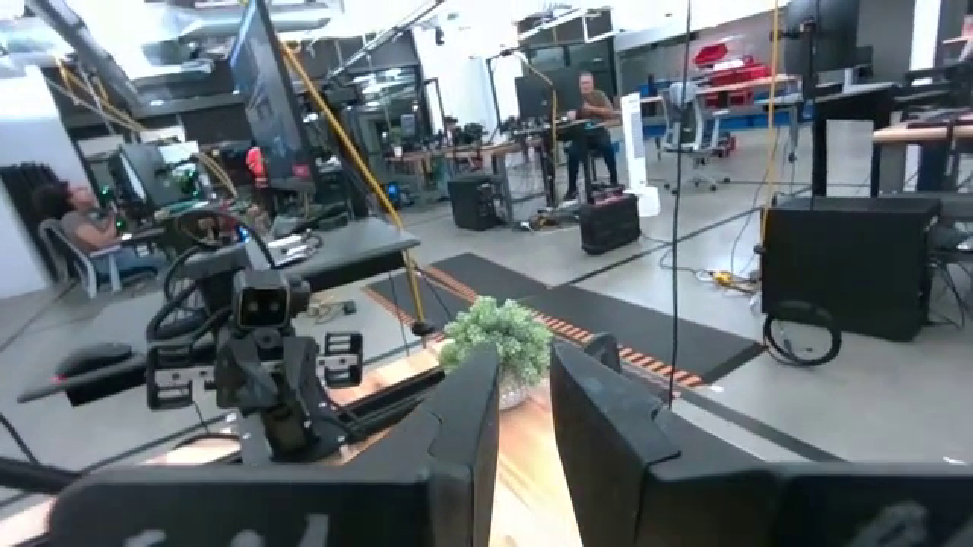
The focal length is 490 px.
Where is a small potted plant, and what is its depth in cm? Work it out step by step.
Position in the image: (502, 325)
Edges: (455, 318), (541, 378)
Span in pixels = √((541 − 455)² + (378 − 318)²) = 105 px
Actual span ≈ 13.7 cm
Distance = focal length × actual span ÷ span in pixels = 490 × 13.7 ÷ 105 = 63.9 cm
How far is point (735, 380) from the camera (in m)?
1.944
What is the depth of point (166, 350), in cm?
41.1
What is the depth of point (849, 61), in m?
2.348
